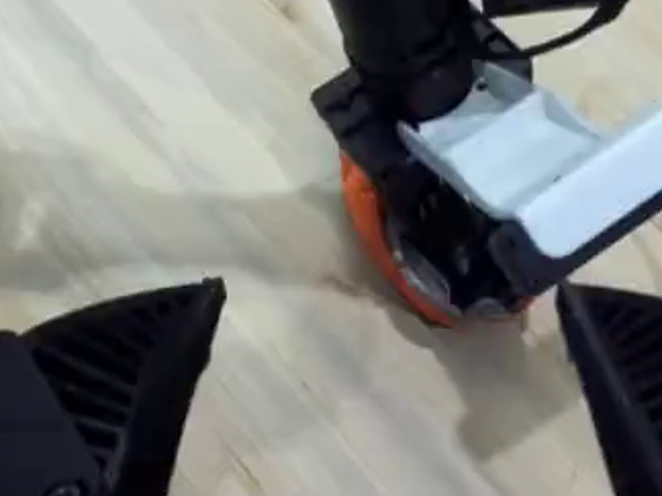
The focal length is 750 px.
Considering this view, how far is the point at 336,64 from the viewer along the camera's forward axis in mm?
600

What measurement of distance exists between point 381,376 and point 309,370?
0.157ft

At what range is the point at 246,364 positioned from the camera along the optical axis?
505 millimetres

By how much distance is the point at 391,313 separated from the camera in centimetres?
52.0

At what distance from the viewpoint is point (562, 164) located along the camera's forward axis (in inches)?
11.73

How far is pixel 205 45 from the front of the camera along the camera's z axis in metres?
0.604

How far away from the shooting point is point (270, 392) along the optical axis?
0.498 metres

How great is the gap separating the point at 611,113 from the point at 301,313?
29.9cm

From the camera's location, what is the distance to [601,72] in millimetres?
603

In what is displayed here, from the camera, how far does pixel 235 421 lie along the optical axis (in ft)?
1.609

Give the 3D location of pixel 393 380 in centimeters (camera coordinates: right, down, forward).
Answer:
(4.2, 8.9, 50.1)

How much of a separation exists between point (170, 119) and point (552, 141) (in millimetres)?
346

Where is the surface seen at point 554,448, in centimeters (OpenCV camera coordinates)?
(14.7, 13.2, 48.5)

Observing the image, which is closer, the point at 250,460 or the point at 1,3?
the point at 250,460

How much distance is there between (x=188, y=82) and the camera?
0.590 meters

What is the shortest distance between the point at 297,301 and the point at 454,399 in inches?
4.97

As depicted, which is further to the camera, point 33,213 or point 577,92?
point 577,92

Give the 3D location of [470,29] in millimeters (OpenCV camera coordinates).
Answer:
(69, -108, 363)

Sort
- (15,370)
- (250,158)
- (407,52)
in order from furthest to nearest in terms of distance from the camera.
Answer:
(250,158)
(407,52)
(15,370)

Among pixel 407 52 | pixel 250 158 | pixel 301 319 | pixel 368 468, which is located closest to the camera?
pixel 407 52

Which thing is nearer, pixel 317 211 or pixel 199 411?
pixel 199 411

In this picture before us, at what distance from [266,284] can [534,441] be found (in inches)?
8.23

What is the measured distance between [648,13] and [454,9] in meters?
0.376
